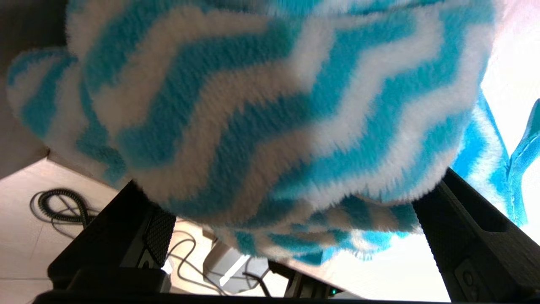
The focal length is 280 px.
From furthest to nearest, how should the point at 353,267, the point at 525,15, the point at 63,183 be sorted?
1. the point at 63,183
2. the point at 353,267
3. the point at 525,15

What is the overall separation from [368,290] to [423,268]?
46mm

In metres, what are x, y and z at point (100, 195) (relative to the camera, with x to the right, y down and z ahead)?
(-0.635, 0.144, 1.005)

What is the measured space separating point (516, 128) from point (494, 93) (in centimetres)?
3.2

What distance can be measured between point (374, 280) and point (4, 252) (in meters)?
1.473

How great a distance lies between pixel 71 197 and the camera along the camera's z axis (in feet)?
3.300

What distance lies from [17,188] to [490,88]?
1.353m

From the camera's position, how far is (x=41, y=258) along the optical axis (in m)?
1.104

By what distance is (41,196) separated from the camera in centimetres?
100.1

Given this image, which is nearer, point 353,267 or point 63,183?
point 353,267

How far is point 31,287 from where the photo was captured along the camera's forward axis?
3.802 ft

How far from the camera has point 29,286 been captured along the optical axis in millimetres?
1157

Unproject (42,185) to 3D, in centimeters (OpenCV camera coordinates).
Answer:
(-83.5, 10.8, 98.5)

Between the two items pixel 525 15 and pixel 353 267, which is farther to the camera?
pixel 353 267

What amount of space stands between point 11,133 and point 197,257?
43.38 inches

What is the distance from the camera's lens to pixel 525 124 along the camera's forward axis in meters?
0.177

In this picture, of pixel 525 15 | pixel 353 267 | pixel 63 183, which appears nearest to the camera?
pixel 525 15

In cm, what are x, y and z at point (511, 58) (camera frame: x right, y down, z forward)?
(14.4, -5.8, 16.2)

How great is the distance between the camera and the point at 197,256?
3.695 feet

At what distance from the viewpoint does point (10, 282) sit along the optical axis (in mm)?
1143

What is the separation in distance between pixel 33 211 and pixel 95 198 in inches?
9.85

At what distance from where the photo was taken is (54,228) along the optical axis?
41.39 inches
